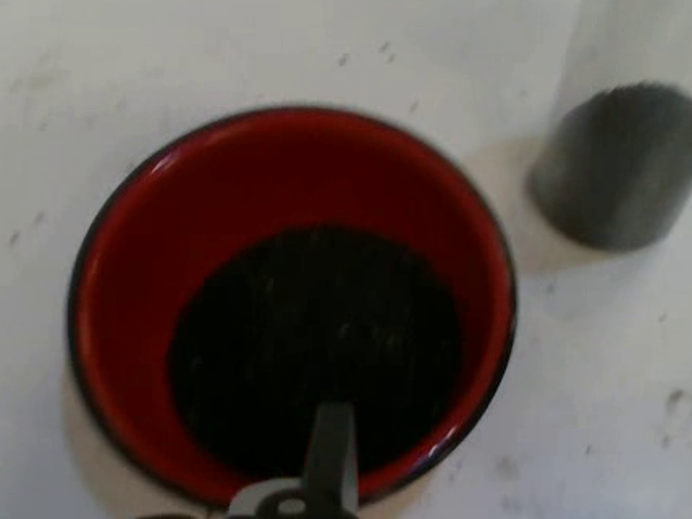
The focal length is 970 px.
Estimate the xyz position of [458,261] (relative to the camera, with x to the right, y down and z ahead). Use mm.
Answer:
(43, 1, 373)

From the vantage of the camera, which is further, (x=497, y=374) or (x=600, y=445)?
(x=600, y=445)

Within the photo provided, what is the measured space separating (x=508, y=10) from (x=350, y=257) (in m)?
0.159

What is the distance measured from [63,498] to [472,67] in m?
0.259

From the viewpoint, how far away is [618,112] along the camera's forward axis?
336 mm

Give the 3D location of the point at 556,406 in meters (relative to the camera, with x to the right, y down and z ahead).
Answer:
(0.082, 0.057, 0.376)

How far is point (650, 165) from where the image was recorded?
1.160 ft

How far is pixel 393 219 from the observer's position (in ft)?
1.306

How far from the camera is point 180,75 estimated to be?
461 mm

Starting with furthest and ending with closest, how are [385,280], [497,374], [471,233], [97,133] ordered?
[97,133], [385,280], [471,233], [497,374]

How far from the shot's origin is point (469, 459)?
36.7 cm

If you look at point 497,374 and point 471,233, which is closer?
point 497,374

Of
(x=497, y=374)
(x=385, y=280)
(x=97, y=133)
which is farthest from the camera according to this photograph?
(x=97, y=133)

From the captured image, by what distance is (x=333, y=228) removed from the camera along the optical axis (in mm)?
409

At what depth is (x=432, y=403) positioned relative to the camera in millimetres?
368

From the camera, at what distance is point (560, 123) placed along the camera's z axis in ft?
1.225

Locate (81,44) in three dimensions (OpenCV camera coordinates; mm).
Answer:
(-125, -102, 471)

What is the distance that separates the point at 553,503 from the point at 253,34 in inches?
10.14

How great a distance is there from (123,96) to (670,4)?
260mm

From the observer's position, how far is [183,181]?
37.8 centimetres

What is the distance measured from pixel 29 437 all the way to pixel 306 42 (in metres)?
0.218

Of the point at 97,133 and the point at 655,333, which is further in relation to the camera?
the point at 97,133

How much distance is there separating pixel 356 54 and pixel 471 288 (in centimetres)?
15.3
